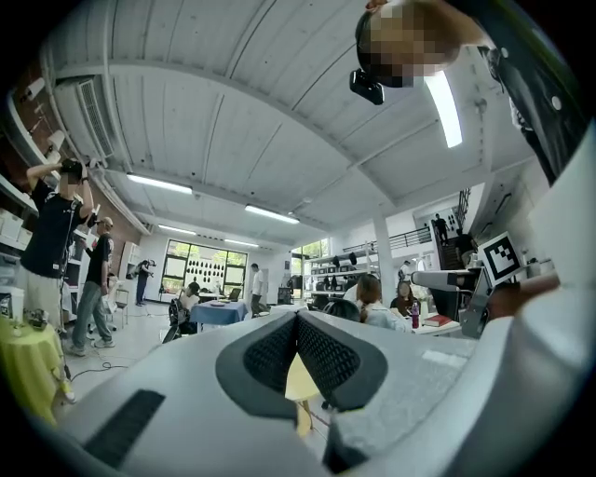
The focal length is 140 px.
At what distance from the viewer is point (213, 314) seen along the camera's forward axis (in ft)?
5.526

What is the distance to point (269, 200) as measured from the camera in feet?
10.122

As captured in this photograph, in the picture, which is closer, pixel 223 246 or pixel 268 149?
pixel 268 149

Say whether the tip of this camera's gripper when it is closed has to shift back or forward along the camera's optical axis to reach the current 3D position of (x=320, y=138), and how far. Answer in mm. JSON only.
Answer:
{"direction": "forward", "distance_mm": 1304}

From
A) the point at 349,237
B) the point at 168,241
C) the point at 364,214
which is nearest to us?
the point at 364,214

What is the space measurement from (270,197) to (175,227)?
3409mm

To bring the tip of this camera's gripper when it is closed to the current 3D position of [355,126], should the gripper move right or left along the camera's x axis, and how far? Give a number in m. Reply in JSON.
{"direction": "right", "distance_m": 0.695}

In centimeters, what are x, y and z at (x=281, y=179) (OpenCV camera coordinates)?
(-29.5, -107.5, 240.8)

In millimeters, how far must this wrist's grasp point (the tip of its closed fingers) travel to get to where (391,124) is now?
2165

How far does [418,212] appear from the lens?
7.432 m

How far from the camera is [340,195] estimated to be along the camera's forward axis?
2.781m

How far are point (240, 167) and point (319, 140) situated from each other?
137.6 cm

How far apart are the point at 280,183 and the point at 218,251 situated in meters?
4.709

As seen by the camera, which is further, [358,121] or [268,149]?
[268,149]

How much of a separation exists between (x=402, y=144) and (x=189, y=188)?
3367mm

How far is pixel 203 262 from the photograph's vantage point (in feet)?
16.975

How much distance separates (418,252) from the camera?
676.3 centimetres

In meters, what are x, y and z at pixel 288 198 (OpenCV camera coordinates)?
(-0.216, -0.877, 3.003)

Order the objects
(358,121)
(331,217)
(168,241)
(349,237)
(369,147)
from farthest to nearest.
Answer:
(349,237) → (168,241) → (331,217) → (369,147) → (358,121)

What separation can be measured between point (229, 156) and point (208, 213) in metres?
2.270

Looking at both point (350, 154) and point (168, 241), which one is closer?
point (350, 154)

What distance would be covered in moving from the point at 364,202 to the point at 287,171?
186.7 cm

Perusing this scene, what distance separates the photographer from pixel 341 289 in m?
3.206

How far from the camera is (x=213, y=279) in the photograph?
5.291 m

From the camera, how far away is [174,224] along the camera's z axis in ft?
12.674

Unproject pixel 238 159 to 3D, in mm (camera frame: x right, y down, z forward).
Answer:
(-929, -1244, 1941)

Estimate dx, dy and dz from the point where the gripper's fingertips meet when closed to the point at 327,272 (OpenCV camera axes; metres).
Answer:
(0.758, 0.830, 3.473)
